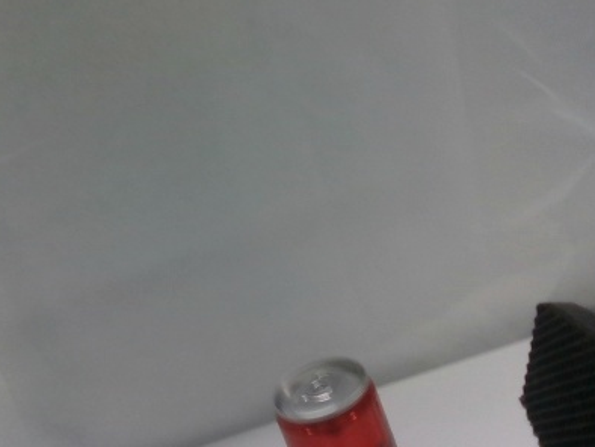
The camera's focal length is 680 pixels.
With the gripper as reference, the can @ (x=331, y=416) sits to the right.
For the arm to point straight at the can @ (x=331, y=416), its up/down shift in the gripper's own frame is 5.5 inches down.
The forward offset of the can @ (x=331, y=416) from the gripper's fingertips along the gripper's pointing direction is 6.2 inches.
